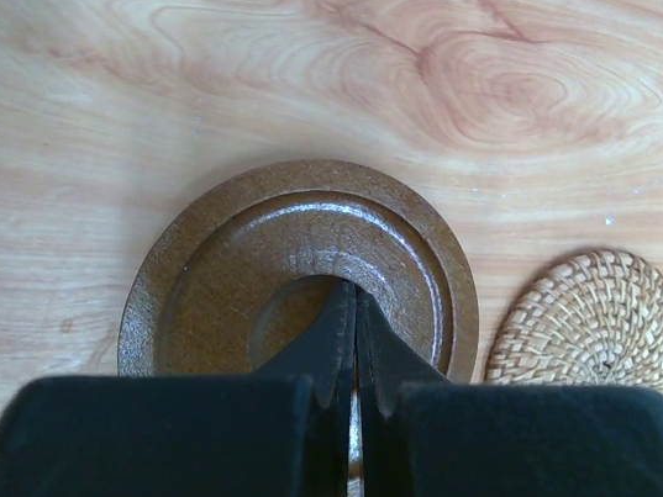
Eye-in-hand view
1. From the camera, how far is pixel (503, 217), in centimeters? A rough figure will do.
17 cm
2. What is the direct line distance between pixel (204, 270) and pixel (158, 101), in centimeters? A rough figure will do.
5 cm
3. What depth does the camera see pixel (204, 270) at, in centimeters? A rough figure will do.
13 cm
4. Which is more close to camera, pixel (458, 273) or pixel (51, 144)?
Pixel (51, 144)
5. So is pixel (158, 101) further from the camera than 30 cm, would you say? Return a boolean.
False
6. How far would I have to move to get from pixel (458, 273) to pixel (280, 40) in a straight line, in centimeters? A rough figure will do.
9 cm
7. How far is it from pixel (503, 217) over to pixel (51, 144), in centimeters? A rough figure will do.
14 cm
